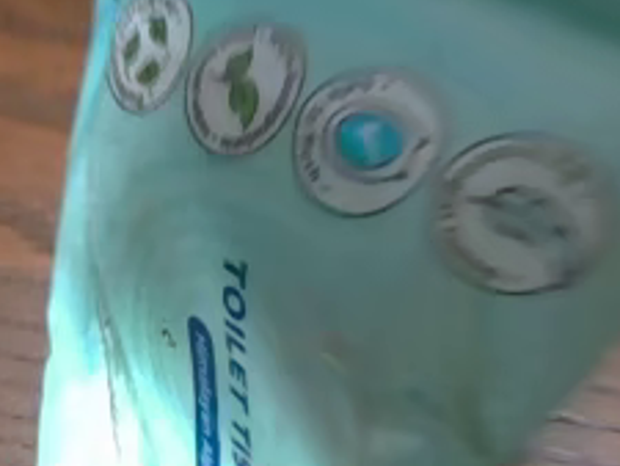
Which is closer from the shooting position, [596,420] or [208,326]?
[208,326]

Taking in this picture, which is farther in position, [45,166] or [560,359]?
[45,166]

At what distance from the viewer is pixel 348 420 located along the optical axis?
9.4 cm

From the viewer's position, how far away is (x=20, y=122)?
0.134m

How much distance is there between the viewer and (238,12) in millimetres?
98

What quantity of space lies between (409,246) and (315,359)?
0.051ft

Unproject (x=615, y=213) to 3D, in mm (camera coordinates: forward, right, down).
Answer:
(92, 29, -2)

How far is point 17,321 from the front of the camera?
142mm

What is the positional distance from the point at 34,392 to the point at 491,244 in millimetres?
88

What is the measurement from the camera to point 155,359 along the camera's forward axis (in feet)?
0.345

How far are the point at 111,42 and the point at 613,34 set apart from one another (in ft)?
0.181

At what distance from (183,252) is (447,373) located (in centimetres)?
3.1

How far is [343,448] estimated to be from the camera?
0.095m

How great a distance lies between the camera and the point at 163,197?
3.92 inches

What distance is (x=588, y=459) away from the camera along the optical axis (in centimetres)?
13.0

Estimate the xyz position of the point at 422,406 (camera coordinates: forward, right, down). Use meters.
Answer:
(0.092, 0.011, 0.017)

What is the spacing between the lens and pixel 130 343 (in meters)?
0.107

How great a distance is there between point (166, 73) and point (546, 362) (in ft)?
0.165

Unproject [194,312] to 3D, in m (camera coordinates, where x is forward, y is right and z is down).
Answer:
(0.100, -0.013, 0.009)
